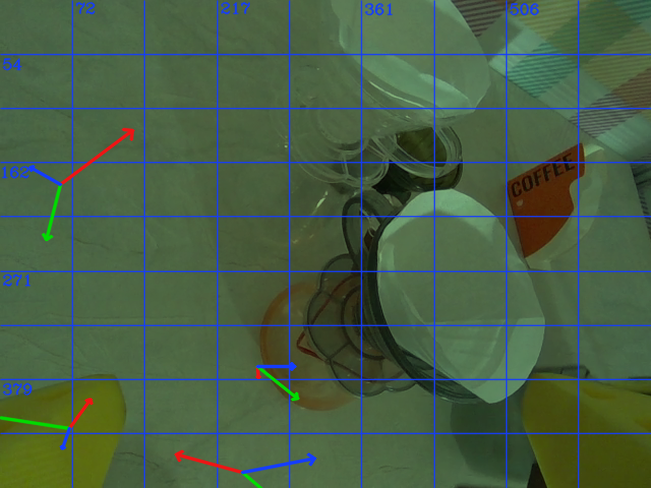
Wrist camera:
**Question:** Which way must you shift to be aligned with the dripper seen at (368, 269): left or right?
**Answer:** right

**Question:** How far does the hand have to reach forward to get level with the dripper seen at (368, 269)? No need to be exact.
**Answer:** about 9 centimetres

